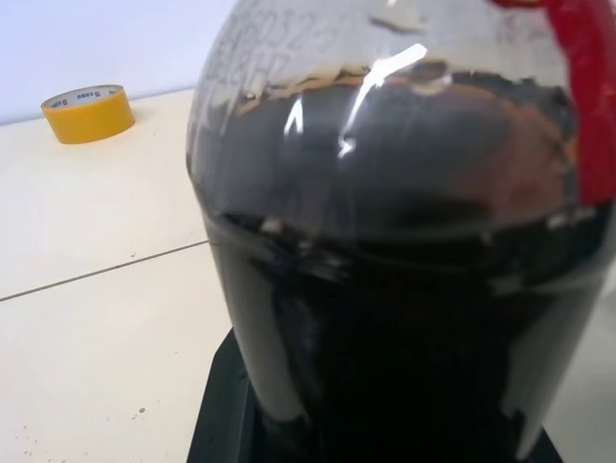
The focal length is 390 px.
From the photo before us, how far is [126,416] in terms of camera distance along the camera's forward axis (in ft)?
0.459

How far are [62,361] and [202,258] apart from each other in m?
0.081

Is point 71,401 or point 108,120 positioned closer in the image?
point 71,401

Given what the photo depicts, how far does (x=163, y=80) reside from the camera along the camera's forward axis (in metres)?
0.526

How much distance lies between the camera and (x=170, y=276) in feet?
0.676

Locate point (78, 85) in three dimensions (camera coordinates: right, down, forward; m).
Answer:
(-0.293, -0.187, 0.491)

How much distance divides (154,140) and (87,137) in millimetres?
75

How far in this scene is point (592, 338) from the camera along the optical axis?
150mm

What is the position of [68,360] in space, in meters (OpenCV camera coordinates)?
(-0.103, 0.055, 0.164)

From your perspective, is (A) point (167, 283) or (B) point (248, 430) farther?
(A) point (167, 283)

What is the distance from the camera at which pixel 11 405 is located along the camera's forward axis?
0.483 ft

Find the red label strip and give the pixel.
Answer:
(592, 93)

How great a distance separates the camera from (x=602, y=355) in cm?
14.3

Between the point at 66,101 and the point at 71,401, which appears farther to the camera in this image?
the point at 66,101

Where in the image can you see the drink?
(405,319)

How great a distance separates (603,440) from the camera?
11.9cm

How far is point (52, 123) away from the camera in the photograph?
392mm

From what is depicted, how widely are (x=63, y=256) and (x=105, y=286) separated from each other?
0.051m
